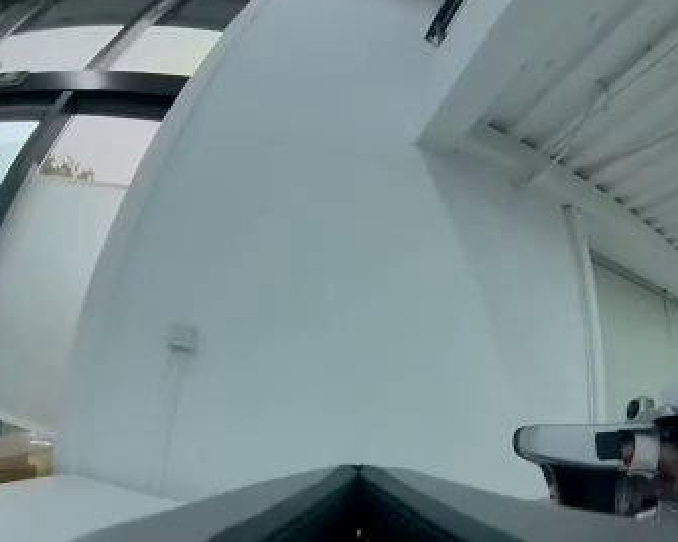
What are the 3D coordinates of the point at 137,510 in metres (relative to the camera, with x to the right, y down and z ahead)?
(-0.560, 0.624, 0.593)

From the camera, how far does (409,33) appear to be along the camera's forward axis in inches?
85.73

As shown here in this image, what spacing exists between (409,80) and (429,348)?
67.48 inches

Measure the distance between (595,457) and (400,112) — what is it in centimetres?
185.1

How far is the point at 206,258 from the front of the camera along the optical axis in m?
1.07

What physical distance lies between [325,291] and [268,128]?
0.84m

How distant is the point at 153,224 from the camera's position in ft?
3.54

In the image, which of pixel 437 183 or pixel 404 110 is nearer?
pixel 437 183

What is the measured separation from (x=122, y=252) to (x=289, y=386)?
2.518 ft

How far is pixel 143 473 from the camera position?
29.18 inches

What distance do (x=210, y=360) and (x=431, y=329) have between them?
82.8 centimetres

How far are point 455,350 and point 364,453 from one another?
0.55m

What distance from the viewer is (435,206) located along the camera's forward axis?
143.8 centimetres

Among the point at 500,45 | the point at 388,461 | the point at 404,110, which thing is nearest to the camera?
the point at 388,461

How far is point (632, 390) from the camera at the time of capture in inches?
61.57

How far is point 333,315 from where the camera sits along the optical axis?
1.10 m

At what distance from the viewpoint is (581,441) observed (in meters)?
0.15

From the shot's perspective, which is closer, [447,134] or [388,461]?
[388,461]

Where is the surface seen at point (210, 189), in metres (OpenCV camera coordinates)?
(-0.515, -0.334, 1.189)

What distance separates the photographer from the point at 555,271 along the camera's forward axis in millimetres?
1516

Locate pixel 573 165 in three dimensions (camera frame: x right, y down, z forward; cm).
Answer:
(158.1, -77.3, 176.3)

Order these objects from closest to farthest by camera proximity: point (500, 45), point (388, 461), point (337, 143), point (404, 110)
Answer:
point (388, 461)
point (500, 45)
point (337, 143)
point (404, 110)

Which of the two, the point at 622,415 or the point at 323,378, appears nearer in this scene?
the point at 323,378
